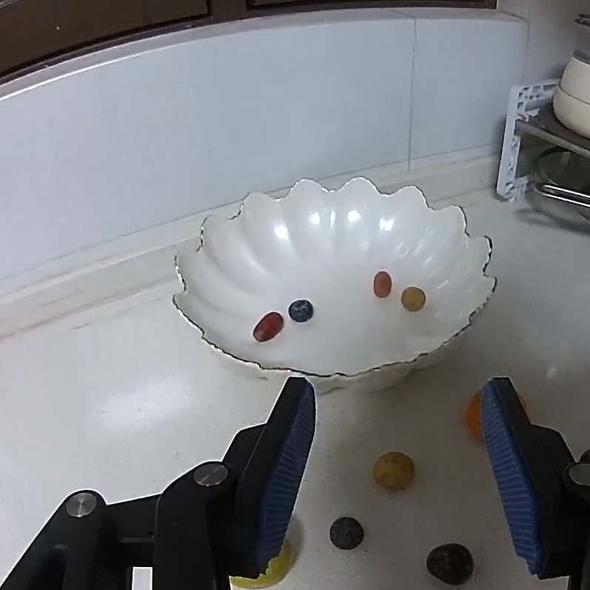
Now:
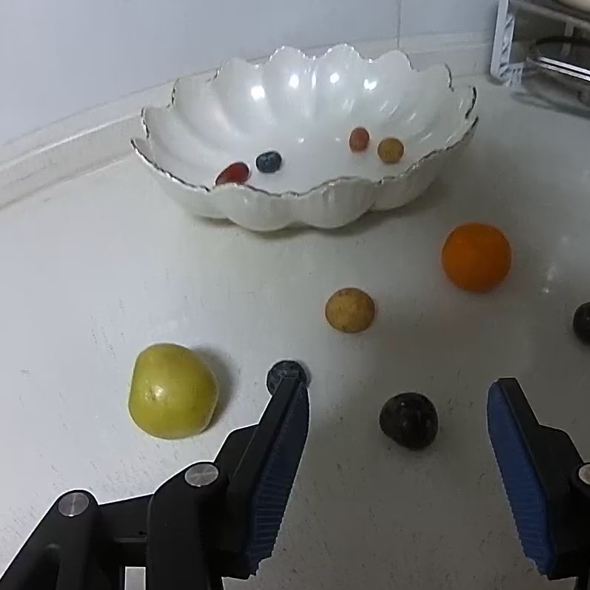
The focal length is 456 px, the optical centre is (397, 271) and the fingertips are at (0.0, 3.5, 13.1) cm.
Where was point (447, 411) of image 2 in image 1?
[479, 551]
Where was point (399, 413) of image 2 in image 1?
[443, 560]
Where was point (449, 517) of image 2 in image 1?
out of view
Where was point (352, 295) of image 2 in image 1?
[396, 460]
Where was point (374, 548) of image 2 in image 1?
out of view
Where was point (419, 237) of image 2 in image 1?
[447, 394]
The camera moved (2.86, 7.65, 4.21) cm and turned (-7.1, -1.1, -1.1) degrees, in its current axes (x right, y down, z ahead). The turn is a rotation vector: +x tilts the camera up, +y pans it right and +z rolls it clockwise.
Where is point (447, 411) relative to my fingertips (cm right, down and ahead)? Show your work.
Same point in image 1: (479, 551)
Lens distortion: too large to triangulate
Estimated depth ~ 22.9 cm
Right of the camera ~ 2.6 cm
Down from the camera ~ 7.3 cm
From the fingertips = (right, down, depth) - fingertips = (2.6, 7.3, 22.9) - (0.0, 3.5, 13.1) = (2.6, 3.8, 9.8) cm
Is that point where the fingertips would close? no
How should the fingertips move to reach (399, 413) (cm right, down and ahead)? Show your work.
Same point in image 1: (443, 560)
Lens distortion: too large to triangulate
Estimated depth ~ 20.5 cm
Right of the camera ~ 0.1 cm
Down from the camera ~ 6.6 cm
From the fingertips = (right, down, depth) - fingertips = (0.1, 6.6, 20.5) - (0.0, 3.5, 13.1) = (0.1, 3.1, 7.4) cm
Is that point where the fingertips would close? no
